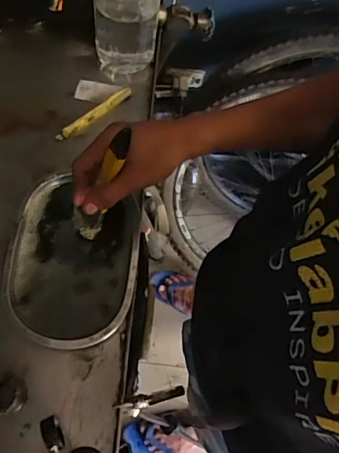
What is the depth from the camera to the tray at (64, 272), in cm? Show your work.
Edge pixels: (68, 172), (68, 350)
Real size parallel to the image plane ≈ 22.1 cm
Size in the image = 350 - 172 = 178 px
Focal length ≈ 460 px
Distance from the camera = focal length × real size / size in the image = 460 × 22.1 / 178 = 57.1 cm
